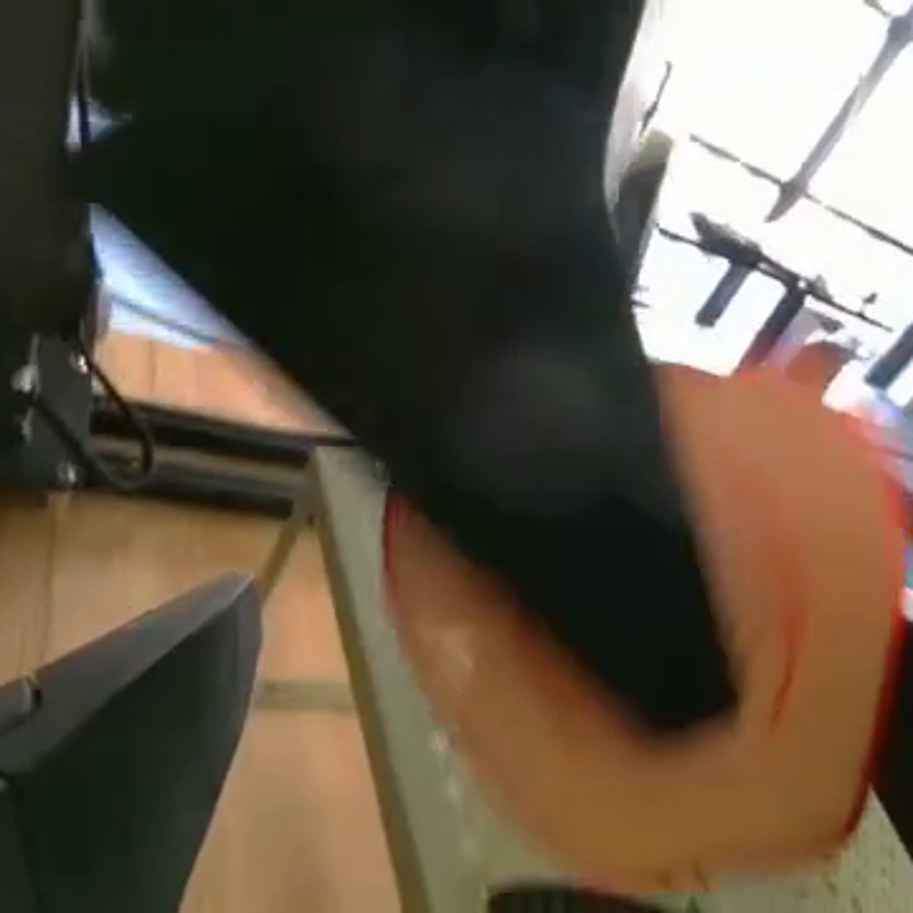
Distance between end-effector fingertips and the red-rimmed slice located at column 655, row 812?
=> 3.3 centimeters.
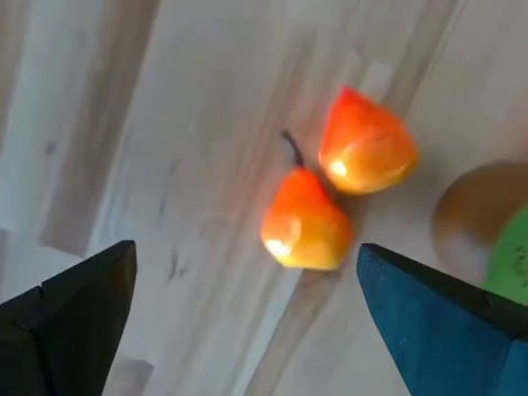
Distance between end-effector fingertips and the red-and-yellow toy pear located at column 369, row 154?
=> 5.1 centimeters.
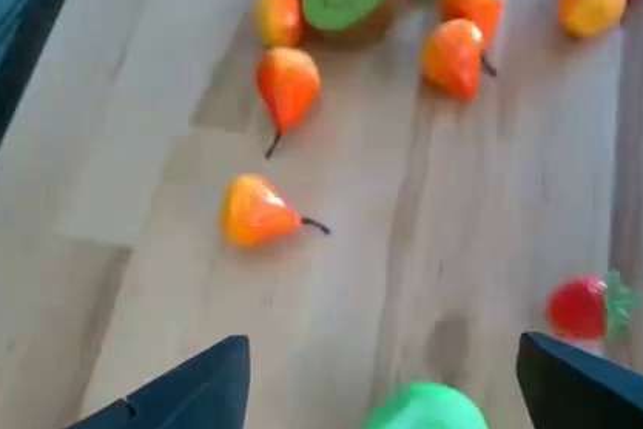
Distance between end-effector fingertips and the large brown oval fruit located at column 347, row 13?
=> 18.9 centimeters.
